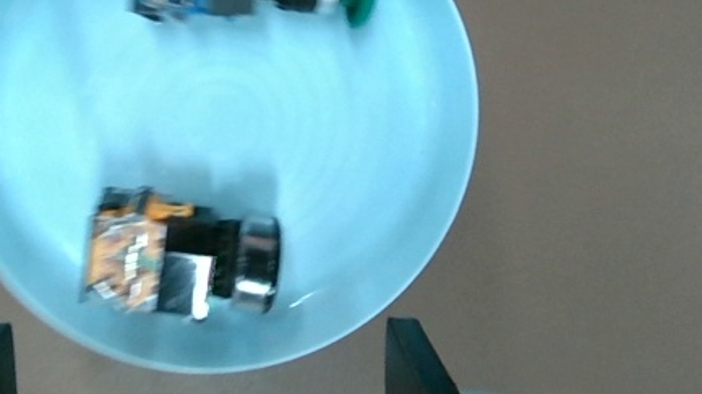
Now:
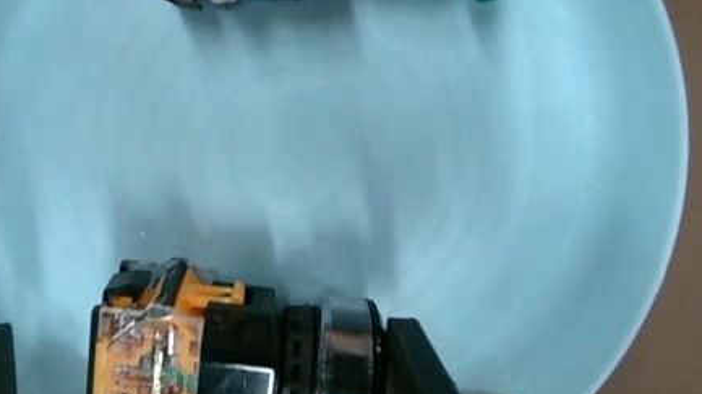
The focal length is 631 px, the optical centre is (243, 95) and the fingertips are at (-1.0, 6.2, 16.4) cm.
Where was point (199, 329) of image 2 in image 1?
[162, 231]
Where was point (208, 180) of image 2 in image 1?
[164, 134]
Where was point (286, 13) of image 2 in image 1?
[221, 25]
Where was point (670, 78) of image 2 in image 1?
[470, 82]
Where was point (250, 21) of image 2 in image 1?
[196, 28]
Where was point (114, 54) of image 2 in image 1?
[100, 45]
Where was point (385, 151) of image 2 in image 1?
[286, 120]
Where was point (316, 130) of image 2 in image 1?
[240, 104]
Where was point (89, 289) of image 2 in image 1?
[85, 204]
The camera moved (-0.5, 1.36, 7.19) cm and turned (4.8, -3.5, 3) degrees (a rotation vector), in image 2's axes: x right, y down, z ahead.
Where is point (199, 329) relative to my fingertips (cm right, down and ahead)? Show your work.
Same point in image 1: (162, 231)
Lens distortion: small
Without the rotation = (162, 231) rotated by (-4.8, 3.5, -3) degrees = (208, 290)
Parallax in y = 290 - 329 = -39 px
Pixels from centre = 290 - 95 = 195 px
Depth = (focal length * move down - pixels from centre * move ahead) / parallax = (631 * 1.36 - 195 * 7.19) / (-39) = (858.16 - 1402.05) / (-39) = -543.89 / (-39) = 13.9 cm
Right of the camera = (x - centre x) * depth / focal length = (199 - 243) * 13.9 / 631 = -1.0 cm
Down from the camera = (y - centre y) * depth / focal length = (329 - 95) * 13.9 / 631 = 5.2 cm
Offset = (right, down, depth) - fingertips = (-1.0, 5.2, 13.9) - (-1.0, 6.2, 16.4) = (0.0, -1.0, -2.5) cm
Between the fingers? maybe
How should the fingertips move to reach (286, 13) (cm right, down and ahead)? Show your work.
Same point in image 1: (221, 25)
Lens distortion: small
Without the rotation = (221, 25) rotated by (-4.8, 3.5, -3) degrees = (257, 78)
Parallax in y = 78 - 13 = 65 px
Pixels from centre = 78 - 95 = -17 px
Depth = (focal length * move down - pixels from centre * move ahead) / parallax = (631 * 1.36 - (-17) * 7.19) / 65 = (858.16 - (-122.23)) / 65 = 980.39 / 65 = 15.1 cm
Right of the camera = (x - centre x) * depth / focal length = (286 - 243) * 15.1 / 631 = 1.0 cm
Down from the camera = (y - centre y) * depth / focal length = (13 - 95) * 15.1 / 631 = -2.0 cm
Offset = (right, down, depth) - fingertips = (1.0, -2.0, 15.1) - (-1.0, 6.2, 16.4) = (2.0, -8.2, -1.3) cm
Between the fingers? no
